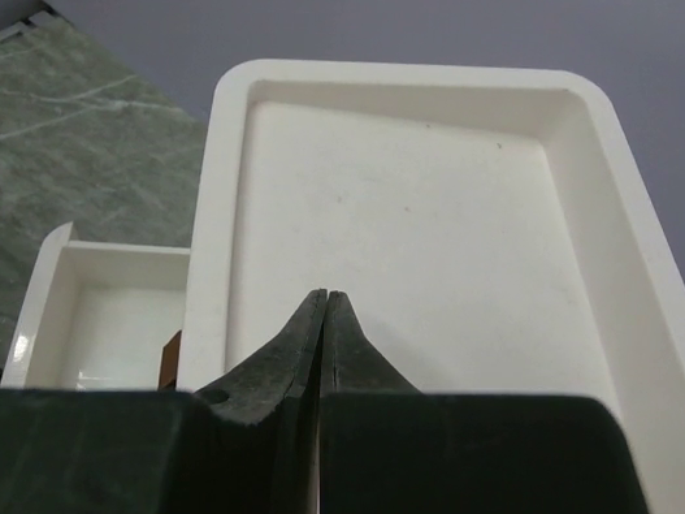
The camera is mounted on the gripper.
Prompt: How far into the scene is the surface at (141, 215), counting from the camera? (Unit: centimeters) Return JSON.
Response: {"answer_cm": 46.9}

Prompt: Are the camera and the surface at (287, 64) separated by more than 40 cm? Return JSON.
Response: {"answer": false}

Prompt: What depth does the camera see the surface at (133, 191) at? (Unit: centimeters) Return JSON.
Response: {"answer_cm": 47.8}

